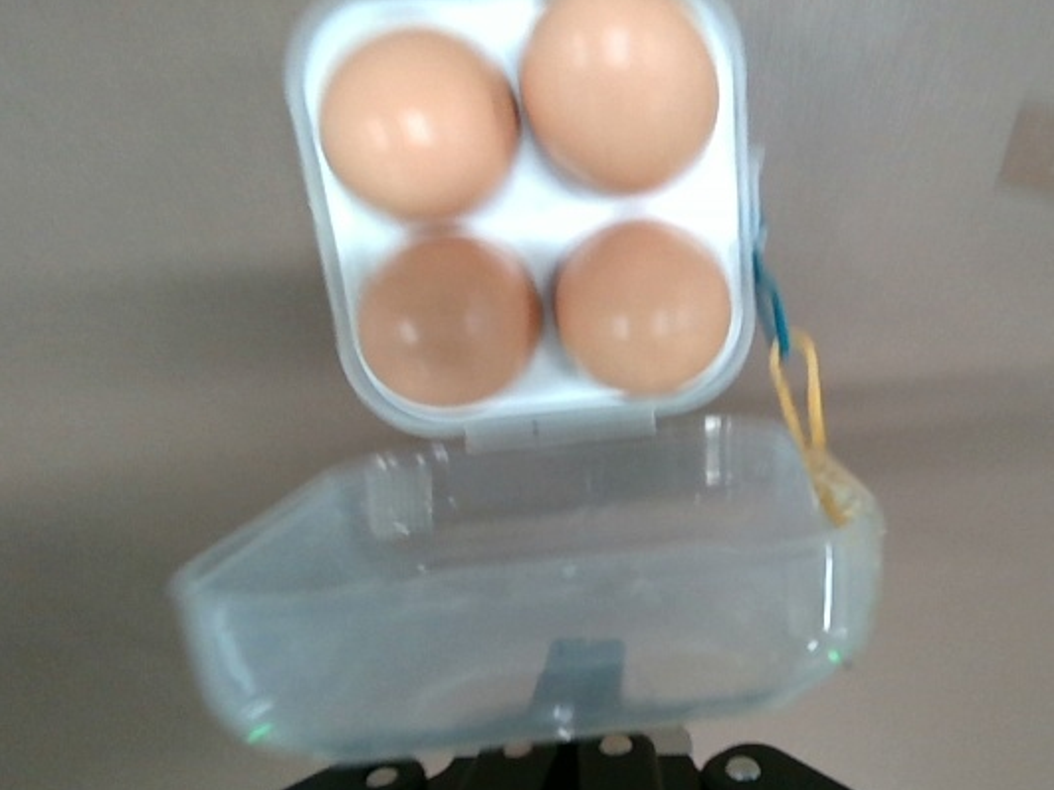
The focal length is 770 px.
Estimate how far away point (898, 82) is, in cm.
20.9
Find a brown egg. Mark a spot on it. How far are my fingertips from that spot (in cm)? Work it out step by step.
Where the fingertips would meet: at (588, 686), depth ≈ 16.4 cm
Brown egg: at (619, 80), depth ≈ 14.9 cm
Forward = object depth - fingertip depth = 14.9 - 16.4 = -1.5 cm
Right of the fingertips ≈ 0.7 cm
Down from the fingertips ≈ -12.4 cm
Distance = sqrt(forward^2 + right^2 + down^2) = sqrt((-1.5)^2 + 0.7^2 + (-12.4)^2) = 12.5 cm
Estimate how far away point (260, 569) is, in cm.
16.2
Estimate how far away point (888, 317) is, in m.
0.230
